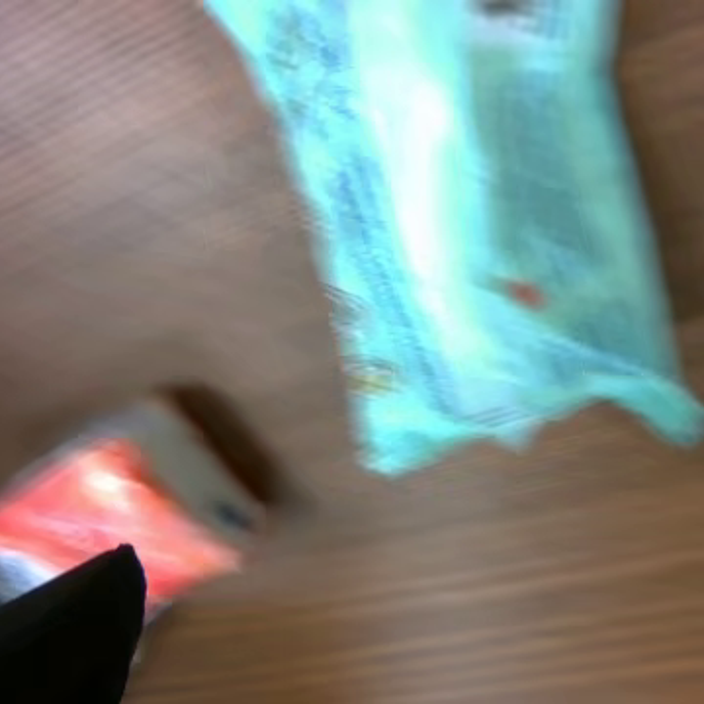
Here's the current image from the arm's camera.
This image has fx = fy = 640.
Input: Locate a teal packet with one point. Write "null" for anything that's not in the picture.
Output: (474, 216)
